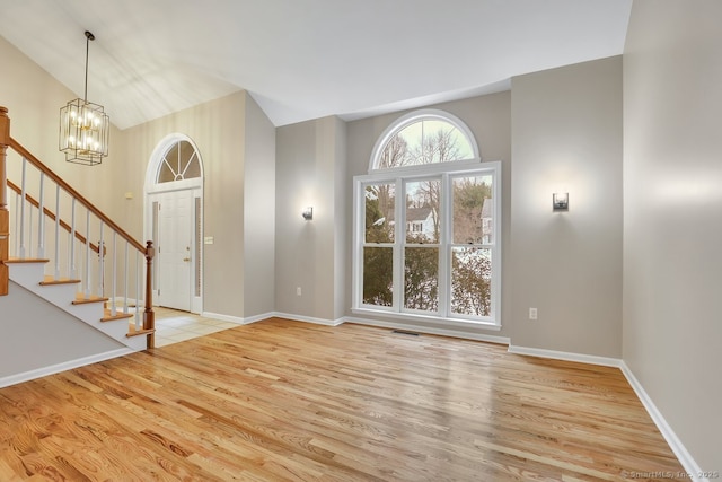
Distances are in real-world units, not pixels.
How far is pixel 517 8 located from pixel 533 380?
3230 millimetres

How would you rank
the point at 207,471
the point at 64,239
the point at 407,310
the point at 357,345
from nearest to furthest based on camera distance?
the point at 207,471
the point at 357,345
the point at 407,310
the point at 64,239

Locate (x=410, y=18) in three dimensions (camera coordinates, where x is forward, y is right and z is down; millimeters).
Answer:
(3191, 465, -2107)

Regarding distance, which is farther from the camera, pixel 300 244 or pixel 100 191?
pixel 100 191

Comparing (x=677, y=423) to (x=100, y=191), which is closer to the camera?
(x=677, y=423)

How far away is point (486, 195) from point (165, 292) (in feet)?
17.4

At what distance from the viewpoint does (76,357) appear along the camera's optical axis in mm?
3119

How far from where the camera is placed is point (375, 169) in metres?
4.79

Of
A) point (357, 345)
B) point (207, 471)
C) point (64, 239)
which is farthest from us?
point (64, 239)

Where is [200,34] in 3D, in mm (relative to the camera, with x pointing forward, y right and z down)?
(3895, -1860, -2389)

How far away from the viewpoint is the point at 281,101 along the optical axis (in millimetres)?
4797

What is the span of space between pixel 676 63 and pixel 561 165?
1.38m

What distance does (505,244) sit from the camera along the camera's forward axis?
3.94m

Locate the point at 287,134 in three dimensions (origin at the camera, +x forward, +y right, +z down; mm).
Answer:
(5211, -1144, -1642)

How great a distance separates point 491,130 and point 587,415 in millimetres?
3055

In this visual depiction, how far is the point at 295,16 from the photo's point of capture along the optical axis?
11.1ft

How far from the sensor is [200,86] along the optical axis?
4.86 m

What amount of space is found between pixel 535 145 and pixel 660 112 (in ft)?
4.05

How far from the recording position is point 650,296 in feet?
7.99

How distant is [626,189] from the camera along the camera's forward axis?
3059mm

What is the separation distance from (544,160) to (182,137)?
5.26 m

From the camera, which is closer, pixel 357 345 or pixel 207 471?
pixel 207 471

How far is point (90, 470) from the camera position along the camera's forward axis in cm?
174
